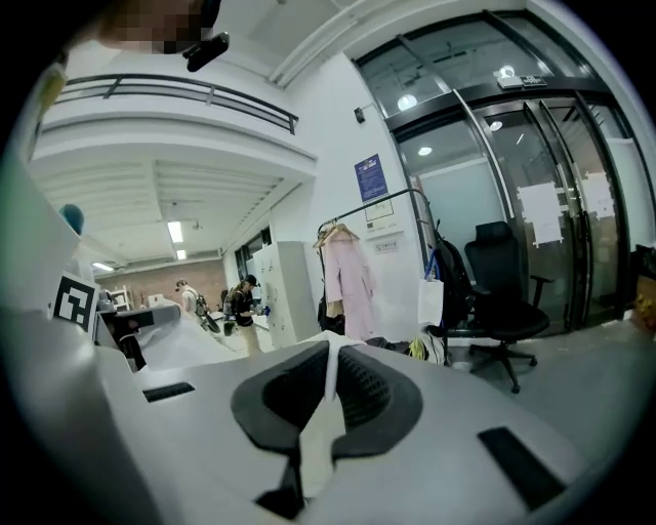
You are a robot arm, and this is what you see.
| true distance the surface at <300, 122> to the surface at <342, 255> | 2.57 m. |
| pink garment (x, y) | <349, 283> |
